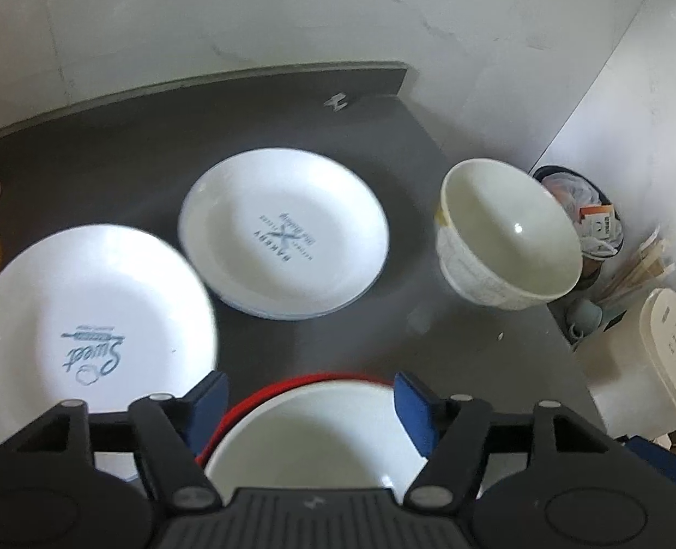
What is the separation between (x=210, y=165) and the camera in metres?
0.385

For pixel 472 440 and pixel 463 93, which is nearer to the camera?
pixel 472 440

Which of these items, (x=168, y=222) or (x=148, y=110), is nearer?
(x=168, y=222)

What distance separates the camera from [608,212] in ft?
2.155

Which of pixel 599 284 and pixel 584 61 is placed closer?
pixel 584 61

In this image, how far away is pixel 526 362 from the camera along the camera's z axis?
351 mm

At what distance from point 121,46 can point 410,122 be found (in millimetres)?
355

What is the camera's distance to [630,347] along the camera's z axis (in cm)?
44.7

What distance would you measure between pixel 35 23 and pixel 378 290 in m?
0.406

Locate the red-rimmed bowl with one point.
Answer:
[317,442]

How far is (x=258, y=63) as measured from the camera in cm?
40.8

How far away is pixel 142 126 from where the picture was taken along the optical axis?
1.261 ft

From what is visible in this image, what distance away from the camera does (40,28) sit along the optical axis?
242 millimetres

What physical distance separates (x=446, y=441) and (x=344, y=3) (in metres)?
0.452

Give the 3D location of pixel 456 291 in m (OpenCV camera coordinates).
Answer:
(0.112, 0.016, 0.372)

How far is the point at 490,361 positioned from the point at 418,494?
31.1 centimetres

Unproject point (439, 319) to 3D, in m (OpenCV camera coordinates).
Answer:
(0.090, 0.040, 0.352)

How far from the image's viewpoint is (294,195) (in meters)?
0.376
